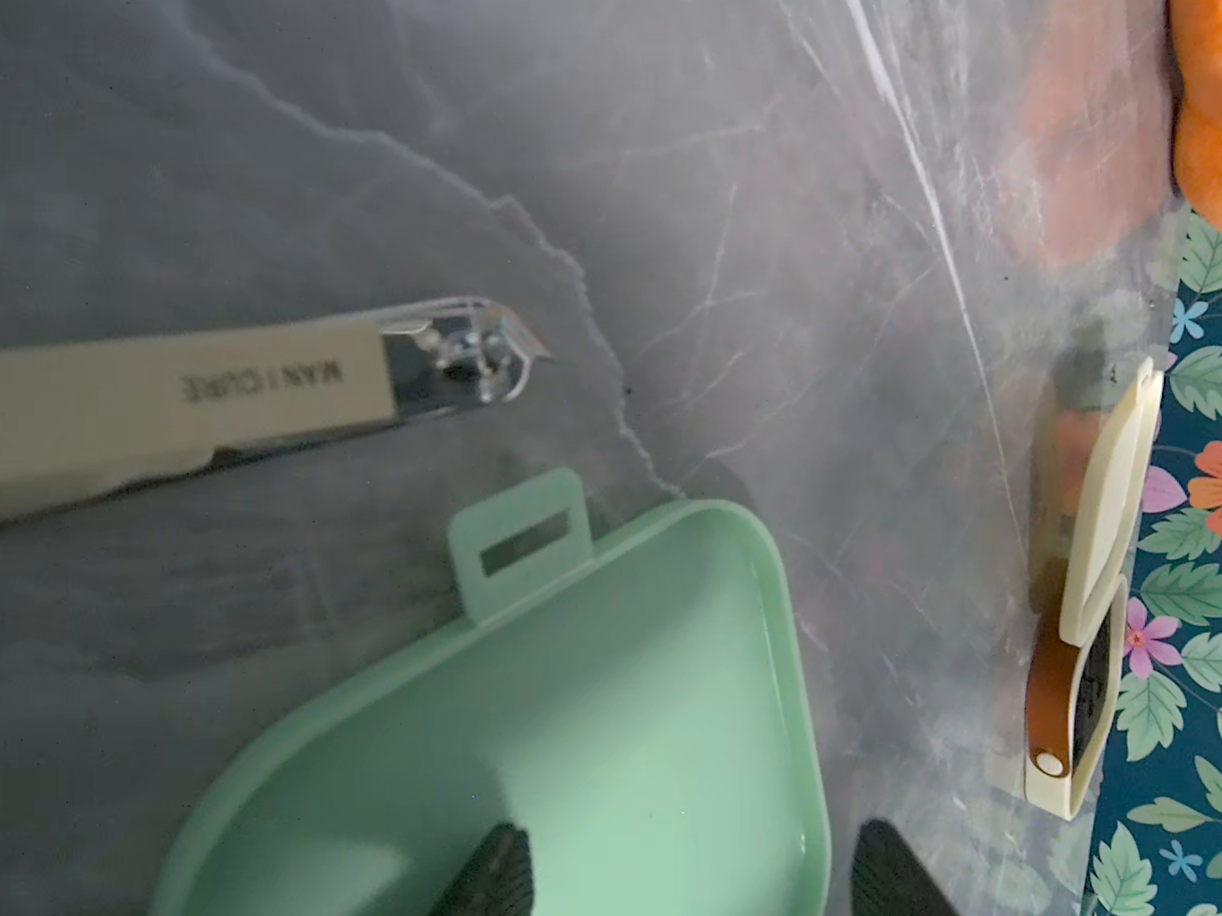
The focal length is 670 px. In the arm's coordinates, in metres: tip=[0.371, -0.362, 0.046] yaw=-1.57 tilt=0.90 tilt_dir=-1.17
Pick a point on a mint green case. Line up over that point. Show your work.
Mint green case: pixel (600, 711)
Spot straight below the gripper: (590, 785)
Gap right in the picture ≈ 0.003 m
Gap up in the picture ≈ 0.011 m
Picture right, in the arm's axes = (cos(yaw), sin(yaw)) = (cos(-1.57), sin(-1.57)) = (0.001, -1.000)
Picture up, in the arm's axes = (-sin(yaw), cos(yaw)) = (1.000, 0.001)
Move = gap right · picture right + gap up · picture up = 0.003 · (0.001, -1.000) + 0.011 · (1.000, 0.001) = (0.011, -0.003) m
New position = tip + move = (0.371, -0.362) + (0.011, -0.003) = (0.382, -0.365) m
Distance to move = √(0.011² + (-0.003)²) = 0.011 m
Lined up already (within 0.02 m)? 0.011 < 0.02, so yes
